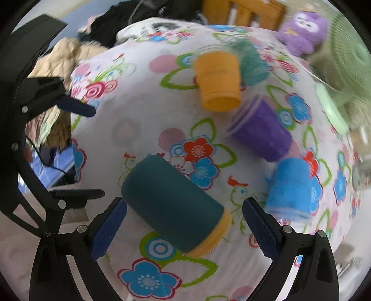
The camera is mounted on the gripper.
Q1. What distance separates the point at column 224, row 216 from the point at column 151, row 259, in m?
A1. roughly 0.121 m

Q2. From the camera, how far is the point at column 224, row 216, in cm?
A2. roughly 12.4 cm

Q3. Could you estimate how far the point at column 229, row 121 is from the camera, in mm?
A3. roughly 200 mm

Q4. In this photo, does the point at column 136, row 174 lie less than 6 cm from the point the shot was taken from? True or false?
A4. false

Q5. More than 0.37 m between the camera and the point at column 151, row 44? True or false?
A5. false

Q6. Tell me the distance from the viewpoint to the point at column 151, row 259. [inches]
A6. roughly 6.2 in

